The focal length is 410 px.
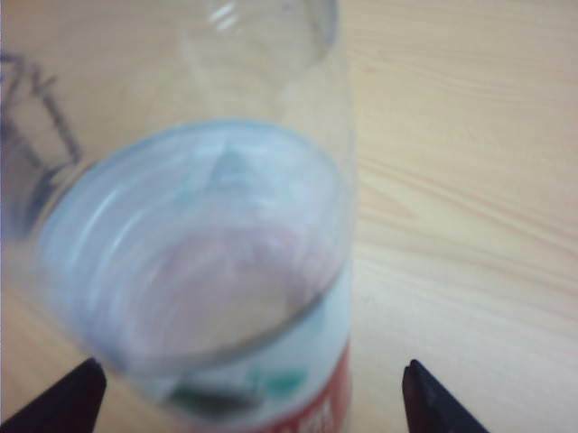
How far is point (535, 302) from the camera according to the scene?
0.661ft

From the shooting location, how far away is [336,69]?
36.0 centimetres

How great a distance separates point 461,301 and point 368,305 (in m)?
0.046

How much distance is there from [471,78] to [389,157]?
0.382ft

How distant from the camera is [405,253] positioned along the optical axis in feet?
0.744

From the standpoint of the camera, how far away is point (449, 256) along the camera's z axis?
22.3 cm

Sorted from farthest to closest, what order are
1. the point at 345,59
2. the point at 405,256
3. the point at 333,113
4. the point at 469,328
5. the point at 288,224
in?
the point at 345,59
the point at 333,113
the point at 288,224
the point at 405,256
the point at 469,328

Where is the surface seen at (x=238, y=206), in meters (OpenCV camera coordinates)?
(-0.036, -0.006, 0.265)

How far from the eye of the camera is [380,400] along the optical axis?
17.9 cm

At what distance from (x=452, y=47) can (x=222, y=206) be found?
255 millimetres

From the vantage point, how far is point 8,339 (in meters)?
0.213

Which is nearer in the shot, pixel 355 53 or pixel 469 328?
pixel 469 328

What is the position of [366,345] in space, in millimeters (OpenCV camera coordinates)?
(34, 62, 195)

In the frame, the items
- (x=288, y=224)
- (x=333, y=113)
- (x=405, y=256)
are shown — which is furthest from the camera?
(x=333, y=113)

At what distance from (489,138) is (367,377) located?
18.8cm

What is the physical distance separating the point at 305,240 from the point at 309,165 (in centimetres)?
6.4

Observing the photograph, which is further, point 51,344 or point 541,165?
point 541,165

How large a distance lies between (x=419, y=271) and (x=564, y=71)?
0.766 ft

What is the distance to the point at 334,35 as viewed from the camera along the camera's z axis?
1.312 feet

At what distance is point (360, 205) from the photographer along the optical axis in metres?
0.253

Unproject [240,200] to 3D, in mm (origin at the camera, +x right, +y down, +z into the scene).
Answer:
(-35, -9, 268)

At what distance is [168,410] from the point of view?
0.184 metres

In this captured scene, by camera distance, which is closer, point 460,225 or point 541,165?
point 460,225
